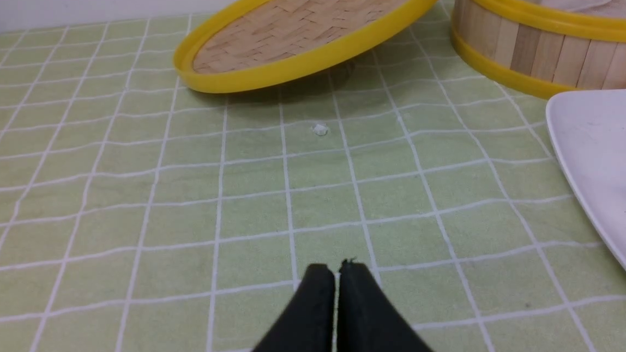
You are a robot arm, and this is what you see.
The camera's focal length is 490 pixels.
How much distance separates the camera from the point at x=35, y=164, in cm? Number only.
39.1
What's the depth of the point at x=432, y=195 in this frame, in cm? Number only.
33.0
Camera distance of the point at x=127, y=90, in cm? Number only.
46.8
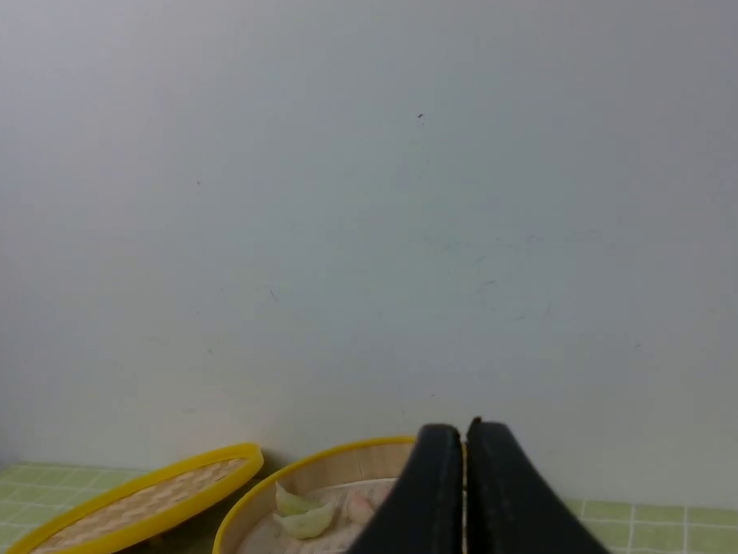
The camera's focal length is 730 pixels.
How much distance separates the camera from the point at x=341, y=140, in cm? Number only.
69.9
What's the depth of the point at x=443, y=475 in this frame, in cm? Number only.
9.5
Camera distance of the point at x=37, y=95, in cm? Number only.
83.5
